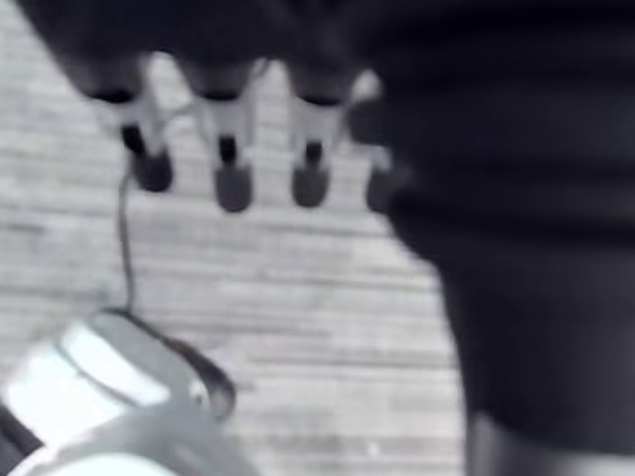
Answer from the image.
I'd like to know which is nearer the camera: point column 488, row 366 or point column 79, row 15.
Point column 488, row 366, it seems.
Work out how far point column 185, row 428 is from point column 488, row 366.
Around 0.191 m.
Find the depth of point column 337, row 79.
Depth: 0.140 m.
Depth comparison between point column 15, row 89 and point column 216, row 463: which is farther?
Point column 15, row 89, I'd say.
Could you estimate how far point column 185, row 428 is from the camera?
0.227 m or so.
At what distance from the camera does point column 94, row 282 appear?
Point column 94, row 282 sits about 0.623 m away.
